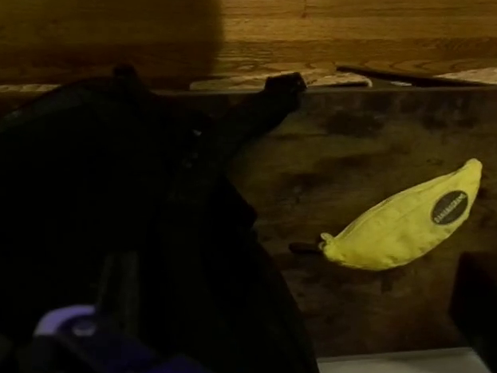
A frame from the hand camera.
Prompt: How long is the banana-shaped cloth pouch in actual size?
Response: 7.4 inches

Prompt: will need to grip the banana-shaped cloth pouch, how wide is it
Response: 3.0 inches

